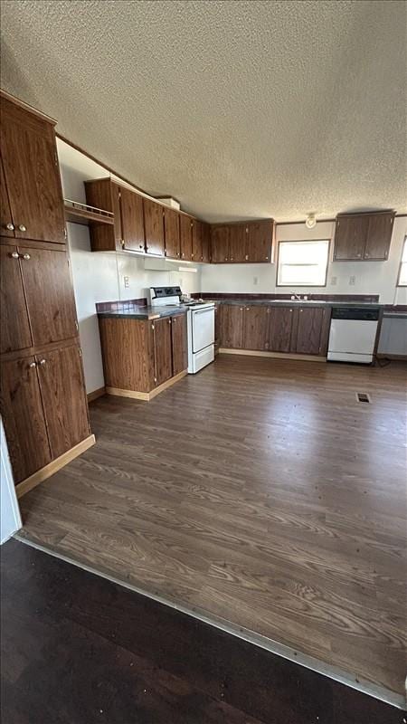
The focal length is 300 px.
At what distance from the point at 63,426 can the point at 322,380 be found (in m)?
3.22

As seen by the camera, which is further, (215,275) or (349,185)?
(215,275)

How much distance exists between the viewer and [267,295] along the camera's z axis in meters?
5.60

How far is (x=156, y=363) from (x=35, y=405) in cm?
161

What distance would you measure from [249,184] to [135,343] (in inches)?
97.0

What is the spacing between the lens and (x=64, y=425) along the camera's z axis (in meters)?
2.20

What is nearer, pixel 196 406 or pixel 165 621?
pixel 165 621

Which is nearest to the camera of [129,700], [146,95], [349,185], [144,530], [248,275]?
[129,700]

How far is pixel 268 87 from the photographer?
87.7 inches

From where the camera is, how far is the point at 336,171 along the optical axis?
3336 mm

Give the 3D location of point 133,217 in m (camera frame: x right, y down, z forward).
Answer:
(-0.77, -1.59, 3.31)

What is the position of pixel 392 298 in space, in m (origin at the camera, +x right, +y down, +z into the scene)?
(3.09, -1.04, 4.89)

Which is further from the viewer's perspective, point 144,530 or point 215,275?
point 215,275

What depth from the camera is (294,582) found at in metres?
1.35

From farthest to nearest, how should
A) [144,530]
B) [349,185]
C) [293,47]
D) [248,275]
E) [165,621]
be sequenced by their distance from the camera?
[248,275] > [349,185] > [293,47] > [144,530] > [165,621]

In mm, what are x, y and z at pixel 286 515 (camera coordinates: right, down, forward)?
(477, 884, 1733)

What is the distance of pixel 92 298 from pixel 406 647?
3.39 meters

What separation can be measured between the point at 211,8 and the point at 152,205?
83.3 inches

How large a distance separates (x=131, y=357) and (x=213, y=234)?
10.6 ft

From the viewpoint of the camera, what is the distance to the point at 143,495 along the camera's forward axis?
1.89 meters

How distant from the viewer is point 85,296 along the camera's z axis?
316 centimetres

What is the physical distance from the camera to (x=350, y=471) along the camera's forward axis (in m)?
2.13

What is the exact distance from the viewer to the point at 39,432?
6.53 ft
